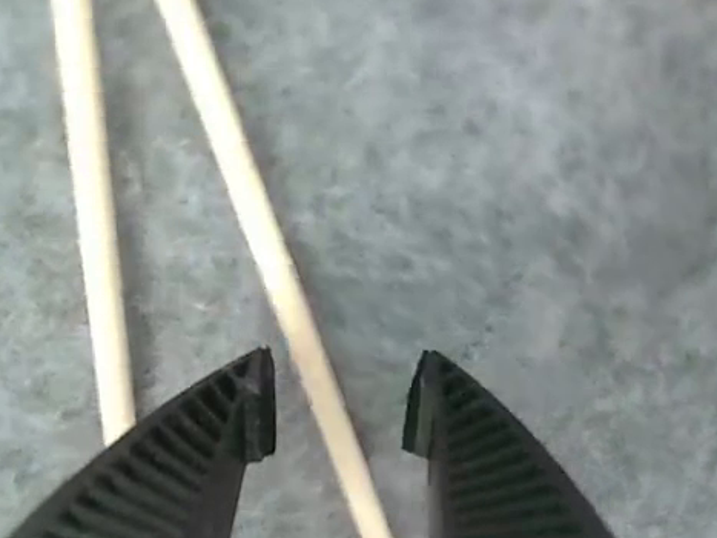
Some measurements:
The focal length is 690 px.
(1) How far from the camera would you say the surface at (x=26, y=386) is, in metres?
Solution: Approx. 0.125 metres
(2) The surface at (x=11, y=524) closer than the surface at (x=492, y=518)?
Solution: Nope
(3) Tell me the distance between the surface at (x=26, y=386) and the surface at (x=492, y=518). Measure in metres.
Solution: Approx. 0.086 metres
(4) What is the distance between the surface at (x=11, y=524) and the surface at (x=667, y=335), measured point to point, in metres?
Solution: Approx. 0.133 metres
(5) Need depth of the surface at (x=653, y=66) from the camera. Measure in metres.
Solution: Approx. 0.123 metres
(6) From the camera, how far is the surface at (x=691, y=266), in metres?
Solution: Approx. 0.134 metres
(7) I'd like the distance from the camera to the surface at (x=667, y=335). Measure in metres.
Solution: Approx. 0.137 metres
